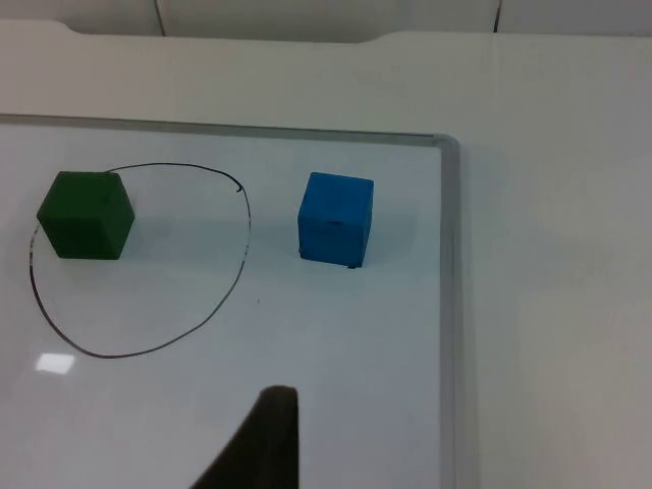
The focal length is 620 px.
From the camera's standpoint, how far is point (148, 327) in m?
0.45

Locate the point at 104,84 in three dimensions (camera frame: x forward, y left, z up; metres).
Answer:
(0.661, 0.233, 0.188)

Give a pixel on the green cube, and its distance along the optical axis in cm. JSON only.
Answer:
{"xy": [86, 214], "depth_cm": 45.5}

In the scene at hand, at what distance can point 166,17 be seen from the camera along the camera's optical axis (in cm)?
76.5

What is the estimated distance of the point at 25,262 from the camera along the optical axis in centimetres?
49.3

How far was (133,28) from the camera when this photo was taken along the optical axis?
776 millimetres

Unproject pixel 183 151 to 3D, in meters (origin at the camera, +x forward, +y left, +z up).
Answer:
(0.581, 0.131, 0.104)

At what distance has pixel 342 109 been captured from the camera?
2.053 feet

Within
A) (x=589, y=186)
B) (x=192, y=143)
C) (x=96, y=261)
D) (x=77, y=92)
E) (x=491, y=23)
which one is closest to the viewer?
(x=96, y=261)

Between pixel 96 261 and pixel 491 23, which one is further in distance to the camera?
pixel 491 23

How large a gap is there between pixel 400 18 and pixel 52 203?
1.532 ft

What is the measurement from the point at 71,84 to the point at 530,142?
0.47 m

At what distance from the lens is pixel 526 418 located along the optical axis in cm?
39.7

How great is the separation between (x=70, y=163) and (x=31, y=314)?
0.563 feet

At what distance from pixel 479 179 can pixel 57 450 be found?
0.39m

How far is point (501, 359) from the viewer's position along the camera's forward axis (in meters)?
0.43

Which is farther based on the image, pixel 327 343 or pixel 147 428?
pixel 327 343

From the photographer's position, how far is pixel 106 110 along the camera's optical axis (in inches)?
24.78
